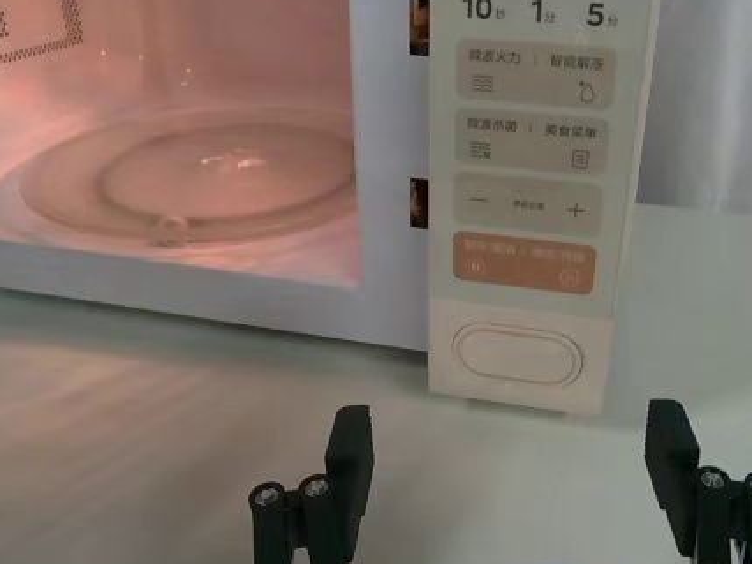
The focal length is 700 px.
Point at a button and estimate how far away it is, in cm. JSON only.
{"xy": [518, 355], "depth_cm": 30.4}
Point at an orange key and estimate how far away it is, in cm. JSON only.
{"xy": [522, 259], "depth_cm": 28.5}
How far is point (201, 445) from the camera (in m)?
0.306
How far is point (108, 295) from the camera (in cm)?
37.0
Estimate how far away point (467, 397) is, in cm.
34.0
